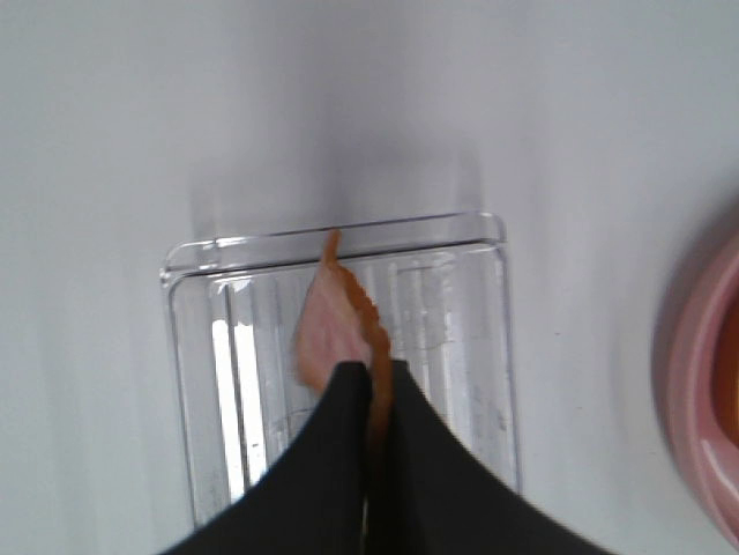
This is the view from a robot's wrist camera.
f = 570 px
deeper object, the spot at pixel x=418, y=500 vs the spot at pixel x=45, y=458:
The spot at pixel x=45, y=458.
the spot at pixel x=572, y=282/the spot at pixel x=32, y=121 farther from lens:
The spot at pixel x=572, y=282.
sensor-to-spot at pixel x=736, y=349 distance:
28 cm.
